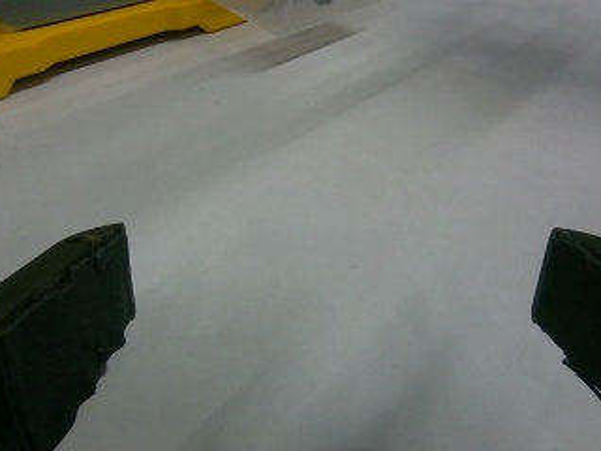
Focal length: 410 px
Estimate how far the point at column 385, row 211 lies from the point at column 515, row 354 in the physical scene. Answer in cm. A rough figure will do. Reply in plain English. The vector from the point at column 515, row 354 to the point at column 385, row 211 has a length of 8 centimetres.
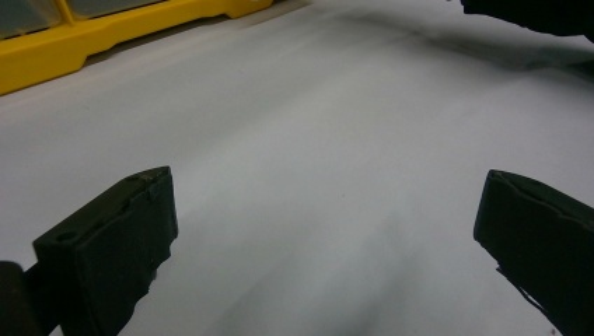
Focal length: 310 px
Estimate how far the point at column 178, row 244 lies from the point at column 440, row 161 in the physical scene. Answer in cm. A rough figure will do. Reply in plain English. The vector from the point at column 440, row 161 to the point at column 178, row 244 has a length of 16 centimetres.
